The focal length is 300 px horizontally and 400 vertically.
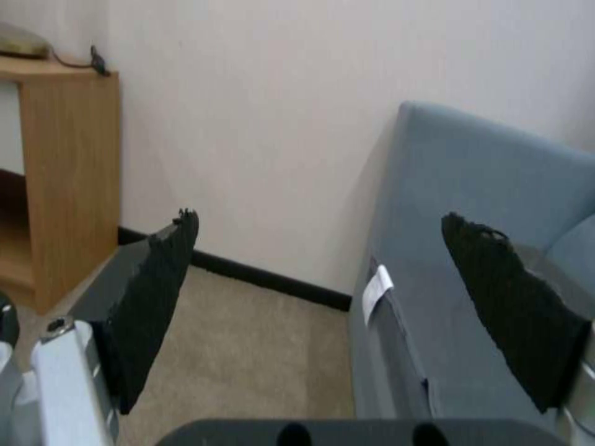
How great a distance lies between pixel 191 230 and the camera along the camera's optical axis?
0.390ft

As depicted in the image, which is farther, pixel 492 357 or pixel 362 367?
pixel 362 367

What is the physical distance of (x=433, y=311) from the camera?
569 mm

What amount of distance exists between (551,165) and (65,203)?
47.74 inches

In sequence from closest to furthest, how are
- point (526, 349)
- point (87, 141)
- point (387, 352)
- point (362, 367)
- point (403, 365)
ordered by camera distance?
point (526, 349) < point (403, 365) < point (387, 352) < point (362, 367) < point (87, 141)

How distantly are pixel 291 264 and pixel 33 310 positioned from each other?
0.708 metres

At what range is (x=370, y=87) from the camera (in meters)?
0.883

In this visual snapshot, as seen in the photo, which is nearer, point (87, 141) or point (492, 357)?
point (492, 357)

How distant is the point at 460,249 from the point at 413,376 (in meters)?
0.382

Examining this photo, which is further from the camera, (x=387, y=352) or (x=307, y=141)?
(x=307, y=141)

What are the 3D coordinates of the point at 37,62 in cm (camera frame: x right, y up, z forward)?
(-62.0, 28.5, 71.2)

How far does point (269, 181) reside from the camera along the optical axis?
0.973 metres

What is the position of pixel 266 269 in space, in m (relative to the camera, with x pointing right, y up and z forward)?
(-0.113, -0.122, 1.055)

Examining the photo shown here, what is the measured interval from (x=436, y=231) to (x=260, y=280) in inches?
22.87

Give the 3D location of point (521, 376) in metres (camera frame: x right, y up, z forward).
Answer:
(0.066, -0.034, 0.089)

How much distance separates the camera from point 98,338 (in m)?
0.071

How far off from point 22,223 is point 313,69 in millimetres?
923

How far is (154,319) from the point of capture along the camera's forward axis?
0.289 ft

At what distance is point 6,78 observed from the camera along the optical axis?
1.920 ft

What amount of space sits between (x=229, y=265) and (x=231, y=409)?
42.8 cm

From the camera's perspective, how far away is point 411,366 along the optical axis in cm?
45.1

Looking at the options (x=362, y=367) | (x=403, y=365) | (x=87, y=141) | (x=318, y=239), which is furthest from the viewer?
(x=318, y=239)

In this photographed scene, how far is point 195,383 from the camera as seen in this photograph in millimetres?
712
